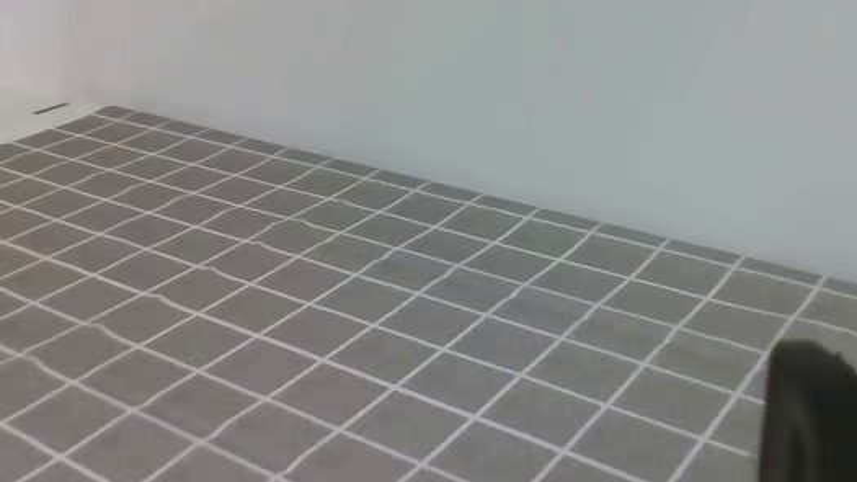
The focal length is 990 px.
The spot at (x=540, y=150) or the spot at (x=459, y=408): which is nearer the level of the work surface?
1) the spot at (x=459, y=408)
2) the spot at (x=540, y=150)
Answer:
1)
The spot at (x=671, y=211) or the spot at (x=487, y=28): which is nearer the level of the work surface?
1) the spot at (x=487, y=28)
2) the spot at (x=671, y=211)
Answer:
2)
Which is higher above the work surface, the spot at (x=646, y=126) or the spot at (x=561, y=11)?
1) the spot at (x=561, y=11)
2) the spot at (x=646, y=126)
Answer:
1)
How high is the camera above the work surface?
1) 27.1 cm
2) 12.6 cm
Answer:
1)
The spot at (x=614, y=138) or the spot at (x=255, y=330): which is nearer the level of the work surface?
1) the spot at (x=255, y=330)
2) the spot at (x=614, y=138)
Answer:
1)
